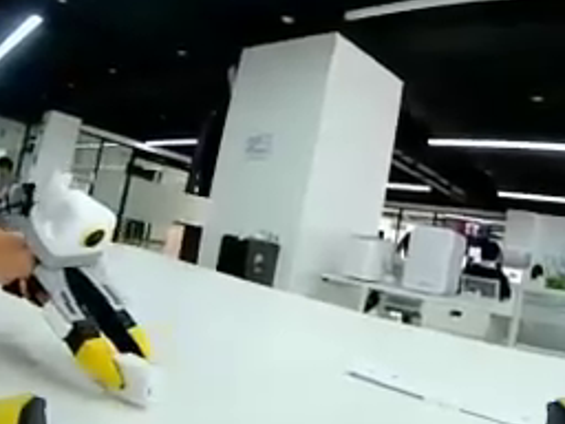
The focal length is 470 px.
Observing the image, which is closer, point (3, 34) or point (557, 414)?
point (557, 414)

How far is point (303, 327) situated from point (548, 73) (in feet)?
11.791

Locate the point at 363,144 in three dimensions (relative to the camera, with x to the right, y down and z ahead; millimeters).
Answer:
(657, -549, 3746)

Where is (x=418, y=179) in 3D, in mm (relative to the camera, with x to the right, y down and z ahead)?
(1591, -374, 5308)

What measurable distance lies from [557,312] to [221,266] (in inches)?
90.26

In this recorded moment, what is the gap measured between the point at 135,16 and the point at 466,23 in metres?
2.861

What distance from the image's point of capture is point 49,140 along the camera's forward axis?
5702 millimetres

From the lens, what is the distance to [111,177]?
5.793m

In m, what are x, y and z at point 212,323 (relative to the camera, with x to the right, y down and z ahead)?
(-0.122, 0.196, 0.799)

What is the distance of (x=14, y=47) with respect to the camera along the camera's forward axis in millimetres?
4681

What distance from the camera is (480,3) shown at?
2820 millimetres

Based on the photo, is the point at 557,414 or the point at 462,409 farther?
the point at 462,409

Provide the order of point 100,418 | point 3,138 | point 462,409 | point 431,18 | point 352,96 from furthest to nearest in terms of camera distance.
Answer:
point 3,138 → point 352,96 → point 431,18 → point 462,409 → point 100,418

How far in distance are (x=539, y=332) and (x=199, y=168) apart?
319.1 centimetres

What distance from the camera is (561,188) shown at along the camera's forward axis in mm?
5138

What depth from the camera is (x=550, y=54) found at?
10.186 ft

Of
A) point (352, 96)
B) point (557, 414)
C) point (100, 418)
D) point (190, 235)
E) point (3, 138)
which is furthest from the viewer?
point (3, 138)

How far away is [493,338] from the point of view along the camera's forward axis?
2.213 metres

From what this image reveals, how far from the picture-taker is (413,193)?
5381 millimetres

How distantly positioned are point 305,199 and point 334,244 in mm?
468

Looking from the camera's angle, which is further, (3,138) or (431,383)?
(3,138)

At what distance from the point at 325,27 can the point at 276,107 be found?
782 millimetres

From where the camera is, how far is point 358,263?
122.47 inches
